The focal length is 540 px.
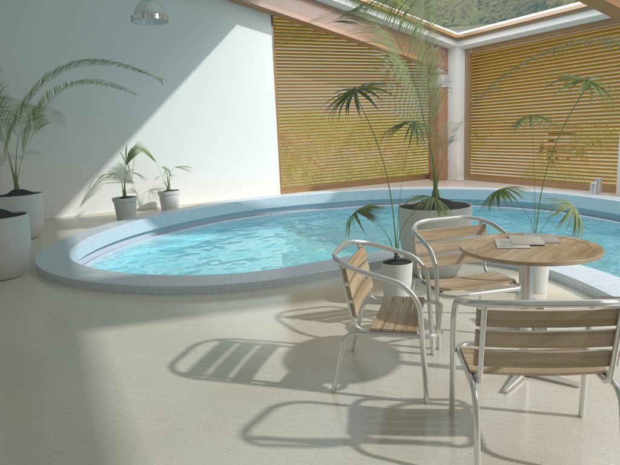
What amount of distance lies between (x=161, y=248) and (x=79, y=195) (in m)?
2.83

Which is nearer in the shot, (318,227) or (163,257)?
(163,257)

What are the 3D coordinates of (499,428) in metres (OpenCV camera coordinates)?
(0.86, 0.89, 2.43)

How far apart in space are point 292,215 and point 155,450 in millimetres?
8086

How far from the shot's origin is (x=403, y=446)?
2.34m

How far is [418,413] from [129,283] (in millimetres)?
3147

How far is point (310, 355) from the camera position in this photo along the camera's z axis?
10.9 ft

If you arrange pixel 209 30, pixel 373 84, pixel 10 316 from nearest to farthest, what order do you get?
pixel 373 84, pixel 10 316, pixel 209 30

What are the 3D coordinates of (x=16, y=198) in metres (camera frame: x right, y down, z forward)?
(-4.05, -0.47, 7.40)

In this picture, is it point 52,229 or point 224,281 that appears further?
point 52,229

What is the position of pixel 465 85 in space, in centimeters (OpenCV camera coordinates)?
(360, -342, 1246)

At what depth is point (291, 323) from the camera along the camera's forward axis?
12.8 feet

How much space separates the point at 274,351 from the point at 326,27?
30.0 ft

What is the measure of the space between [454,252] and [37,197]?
5964 mm

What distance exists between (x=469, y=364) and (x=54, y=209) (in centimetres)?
904

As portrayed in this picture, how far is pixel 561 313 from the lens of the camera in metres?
2.00

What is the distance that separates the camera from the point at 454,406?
2.54 m

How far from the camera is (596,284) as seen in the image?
4.19 meters

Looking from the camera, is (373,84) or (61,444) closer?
(61,444)

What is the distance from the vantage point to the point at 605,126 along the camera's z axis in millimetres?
9789

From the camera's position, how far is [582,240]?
2.90m

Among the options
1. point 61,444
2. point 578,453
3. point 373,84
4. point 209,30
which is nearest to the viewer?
point 578,453

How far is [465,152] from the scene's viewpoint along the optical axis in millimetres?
12722
